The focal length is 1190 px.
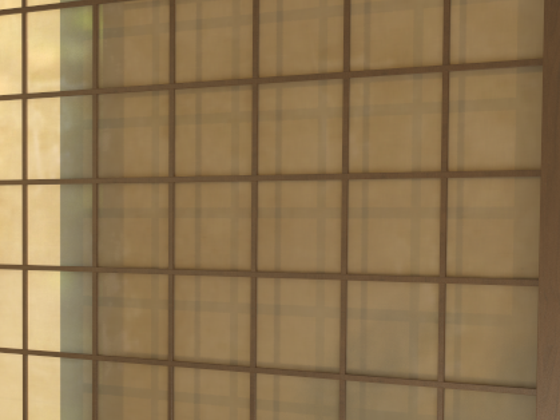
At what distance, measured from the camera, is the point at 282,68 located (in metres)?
3.06

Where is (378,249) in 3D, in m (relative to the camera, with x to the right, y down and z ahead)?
(0.24, 0.10, 2.93)

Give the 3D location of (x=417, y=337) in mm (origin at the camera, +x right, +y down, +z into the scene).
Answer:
(331, 309, 2885)

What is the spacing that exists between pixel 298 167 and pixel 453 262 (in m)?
0.47

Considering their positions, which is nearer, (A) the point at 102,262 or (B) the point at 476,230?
(B) the point at 476,230

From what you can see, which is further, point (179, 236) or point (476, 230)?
point (179, 236)

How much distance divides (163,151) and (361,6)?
26.3 inches

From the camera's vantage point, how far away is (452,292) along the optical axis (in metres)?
2.85

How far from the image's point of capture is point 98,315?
3318 millimetres

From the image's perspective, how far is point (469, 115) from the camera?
2.83 m

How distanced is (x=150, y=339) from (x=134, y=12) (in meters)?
0.90

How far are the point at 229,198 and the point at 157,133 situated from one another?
290 mm

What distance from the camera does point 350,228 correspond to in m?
2.97

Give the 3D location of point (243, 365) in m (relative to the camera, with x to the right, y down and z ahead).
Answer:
(-0.09, 0.41, 3.10)

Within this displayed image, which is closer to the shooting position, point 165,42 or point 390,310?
point 390,310

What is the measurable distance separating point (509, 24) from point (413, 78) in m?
0.25

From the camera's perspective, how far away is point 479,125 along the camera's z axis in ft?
9.27

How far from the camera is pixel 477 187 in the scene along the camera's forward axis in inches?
111

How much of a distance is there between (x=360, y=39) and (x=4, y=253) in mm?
1259

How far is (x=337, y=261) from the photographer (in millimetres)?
2984

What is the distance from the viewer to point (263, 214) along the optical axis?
121 inches
